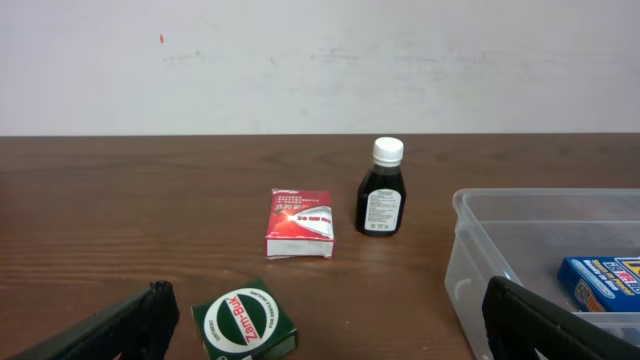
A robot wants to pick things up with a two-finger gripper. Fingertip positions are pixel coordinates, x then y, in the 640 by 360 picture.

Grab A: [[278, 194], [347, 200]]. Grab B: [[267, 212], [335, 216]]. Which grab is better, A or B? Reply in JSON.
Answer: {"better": "B", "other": "misses"}

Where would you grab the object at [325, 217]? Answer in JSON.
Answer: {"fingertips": [[262, 229], [339, 229]]}

